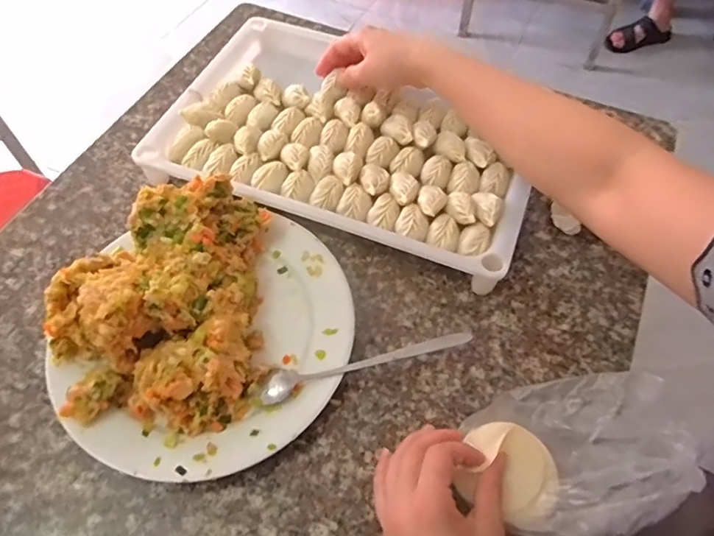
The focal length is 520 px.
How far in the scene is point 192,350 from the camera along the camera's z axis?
0.398 metres

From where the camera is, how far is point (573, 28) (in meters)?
2.039

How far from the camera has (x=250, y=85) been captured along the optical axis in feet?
1.915

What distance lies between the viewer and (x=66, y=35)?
223.4cm

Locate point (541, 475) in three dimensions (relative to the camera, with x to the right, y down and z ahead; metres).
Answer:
(0.130, 0.146, 0.367)

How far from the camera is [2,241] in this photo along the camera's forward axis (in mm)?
513

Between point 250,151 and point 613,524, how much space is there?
0.432 m

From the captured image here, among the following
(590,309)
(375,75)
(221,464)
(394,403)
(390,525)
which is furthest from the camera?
(375,75)

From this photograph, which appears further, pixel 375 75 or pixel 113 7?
pixel 113 7

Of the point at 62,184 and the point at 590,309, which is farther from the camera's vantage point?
the point at 62,184

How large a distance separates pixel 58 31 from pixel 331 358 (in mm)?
2471

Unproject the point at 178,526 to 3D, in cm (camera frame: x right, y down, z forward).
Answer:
(-13.1, 19.0, 38.2)

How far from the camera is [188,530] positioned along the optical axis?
38.1 centimetres

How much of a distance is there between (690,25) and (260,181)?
206.6 centimetres

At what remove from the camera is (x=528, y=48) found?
1855mm

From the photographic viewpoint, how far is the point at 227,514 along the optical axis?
38.5 centimetres

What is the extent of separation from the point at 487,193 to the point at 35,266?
0.439m

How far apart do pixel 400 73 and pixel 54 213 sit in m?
0.378

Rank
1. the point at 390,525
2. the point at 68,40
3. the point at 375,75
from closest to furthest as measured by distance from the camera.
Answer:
the point at 390,525, the point at 375,75, the point at 68,40

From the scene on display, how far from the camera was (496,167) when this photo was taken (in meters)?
0.508

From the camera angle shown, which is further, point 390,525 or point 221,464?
point 221,464

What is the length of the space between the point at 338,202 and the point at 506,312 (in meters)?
0.187

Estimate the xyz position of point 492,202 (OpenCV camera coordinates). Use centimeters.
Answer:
(12.5, -6.1, 48.0)
